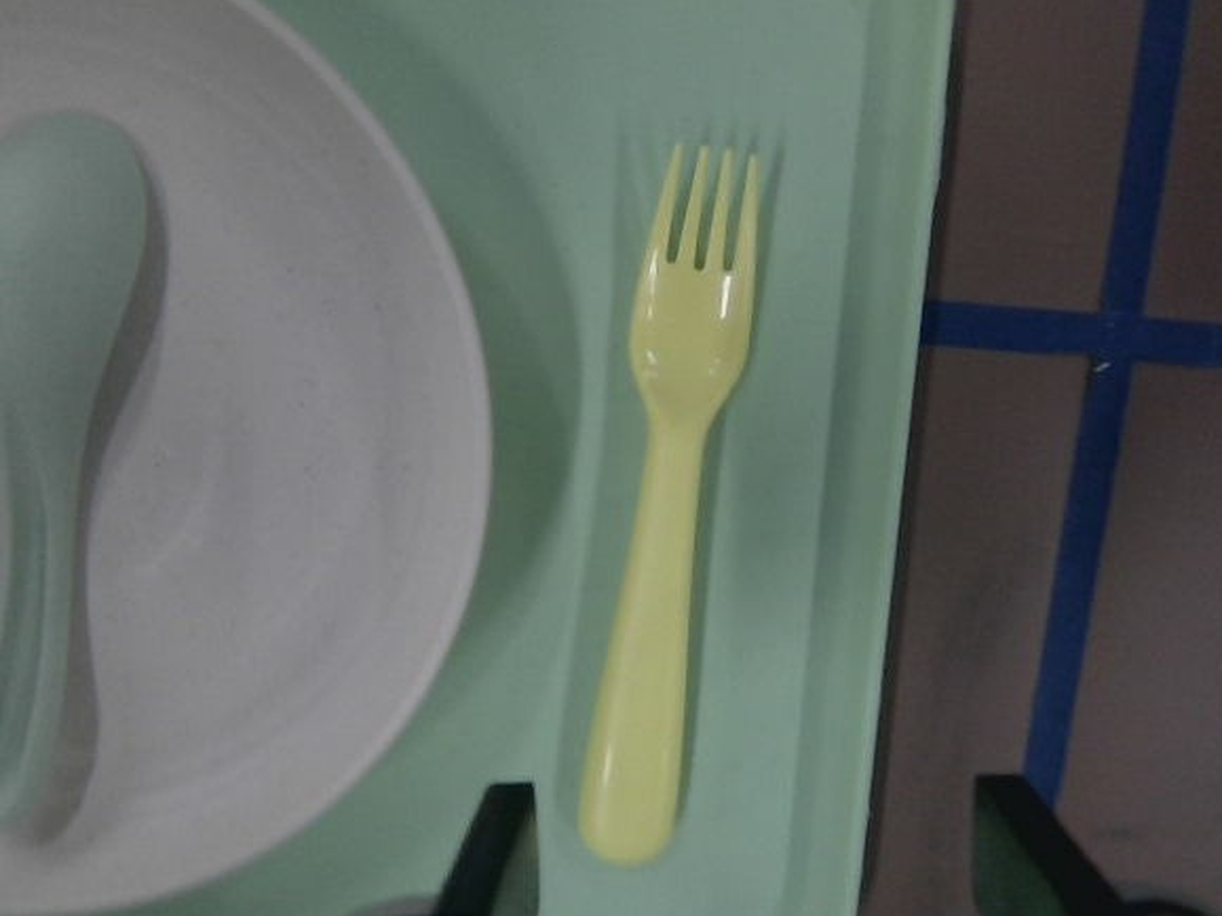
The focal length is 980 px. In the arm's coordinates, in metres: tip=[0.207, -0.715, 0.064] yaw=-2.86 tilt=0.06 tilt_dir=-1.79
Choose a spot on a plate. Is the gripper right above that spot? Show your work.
Plate: pixel (288, 492)
Where the gripper would land: (727, 708)
Offset right in the image ~ -0.096 m
Offset up in the image ~ 0.052 m
Image right, in the arm's axes = (cos(yaw), sin(yaw)) = (cos(-2.86), sin(-2.86)) = (-0.961, -0.278)
Image up, in the arm's axes = (-sin(yaw), cos(yaw)) = (0.278, -0.961)
Move = offset right * image right + offset up * image up = -0.096 * (-0.961, -0.278) + 0.052 * (0.278, -0.961) = (0.107, -0.023) m
Target = tip + move = (0.207, -0.715) + (0.107, -0.023) = (0.314, -0.738) m
Length of the move = sqrt(0.107**2 + (-0.023)**2) = 0.109 m
Lined up (within 0.02 m)? 0.109 >= 0.02, so no
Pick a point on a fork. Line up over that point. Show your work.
Fork: pixel (697, 281)
Where the gripper would land: (727, 708)
Offset right in the image ~ -0.006 m
Offset up in the image ~ 0.095 m
Image right, in the arm's axes = (cos(yaw), sin(yaw)) = (cos(-2.86), sin(-2.86)) = (-0.961, -0.278)
Image up, in the arm's axes = (-sin(yaw), cos(yaw)) = (0.278, -0.961)
Move = offset right * image right + offset up * image up = -0.006 * (-0.961, -0.278) + 0.095 * (0.278, -0.961) = (0.032, -0.090) m
Target = tip + move = (0.207, -0.715) + (0.032, -0.090) = (0.239, -0.805) m
Length of the move = sqrt(0.032**2 + (-0.090)**2) = 0.096 m
Lined up before moving (within 0.02 m)? 0.096 >= 0.02, so no
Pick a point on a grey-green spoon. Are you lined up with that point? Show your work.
Grey-green spoon: pixel (72, 182)
Where the gripper would land: (727, 708)
Offset right in the image ~ -0.133 m
Offset up in the image ~ 0.117 m
Image right, in the arm's axes = (cos(yaw), sin(yaw)) = (cos(-2.86), sin(-2.86)) = (-0.961, -0.278)
Image up, in the arm's axes = (-sin(yaw), cos(yaw)) = (0.278, -0.961)
Move = offset right * image right + offset up * image up = -0.133 * (-0.961, -0.278) + 0.117 * (0.278, -0.961) = (0.160, -0.075) m
Target = tip + move = (0.207, -0.715) + (0.160, -0.075) = (0.367, -0.790) m
Length of the move = sqrt(0.160**2 + (-0.075)**2) = 0.177 m
Lined up (within 0.02 m)? 0.177 >= 0.02, so no
